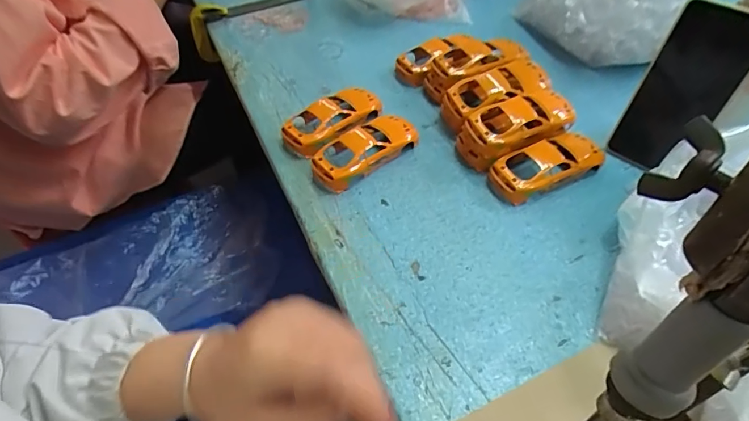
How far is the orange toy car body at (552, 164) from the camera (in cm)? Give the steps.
Edges: (492, 191), (596, 144)
True size ~ 12.1 cm
Size in pixels = sqrt((596 - 492)**2 + (191 - 144)**2) = 114 px
Focal length ~ 450 px
Depth = focal length * true size / size in pixels = 450 * 12.1 / 114 = 47.8 cm
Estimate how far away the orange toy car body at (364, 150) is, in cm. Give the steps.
Edges: (315, 181), (408, 121)
True size ~ 12.1 cm
Size in pixels = sqrt((408 - 315)**2 + (181 - 121)**2) = 111 px
Depth = focal length * true size / size in pixels = 450 * 12.1 / 111 = 49.1 cm
